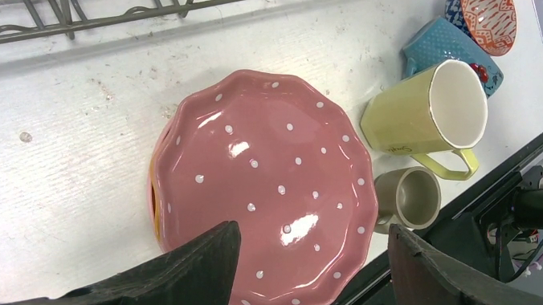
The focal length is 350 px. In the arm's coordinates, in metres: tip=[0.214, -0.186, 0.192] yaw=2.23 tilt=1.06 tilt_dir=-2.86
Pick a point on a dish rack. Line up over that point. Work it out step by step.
Dish rack: pixel (8, 33)
Where the gripper would land: (206, 219)
Gap right in the picture ≈ -0.137 m
Gap up in the picture ≈ 0.127 m
Picture right, in the arm's axes = (cos(yaw), sin(yaw)) = (cos(2.23), sin(2.23)) = (-0.612, 0.790)
Picture up, in the arm's axes = (-sin(yaw), cos(yaw)) = (-0.790, -0.612)
Move = gap right · picture right + gap up · picture up = -0.137 · (-0.612, 0.790) + 0.127 · (-0.790, -0.612) = (-0.016, -0.186) m
New position = tip + move = (0.214, -0.186) + (-0.016, -0.186) = (0.198, -0.372) m
Length of the move = √((-0.016)² + (-0.186)²) = 0.187 m
Lined up to begin with (within 0.02 m)? 0.187 ≥ 0.02, so no
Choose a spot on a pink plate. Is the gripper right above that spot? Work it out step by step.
Pink plate: pixel (262, 163)
Where the gripper would land: (206, 219)
Gap right in the picture ≈ 0.031 m
Gap up in the picture ≈ 0.045 m
Picture right, in the arm's axes = (cos(yaw), sin(yaw)) = (cos(2.23), sin(2.23)) = (-0.612, 0.790)
Picture up, in the arm's axes = (-sin(yaw), cos(yaw)) = (-0.790, -0.612)
Move = gap right · picture right + gap up · picture up = 0.031 · (-0.612, 0.790) + 0.045 · (-0.790, -0.612) = (-0.055, -0.003) m
New position = tip + move = (0.214, -0.186) + (-0.055, -0.003) = (0.159, -0.189) m
Length of the move = √((-0.055)² + (-0.003)²) = 0.055 m
Lined up (within 0.02 m)? 0.055 ≥ 0.02, so no
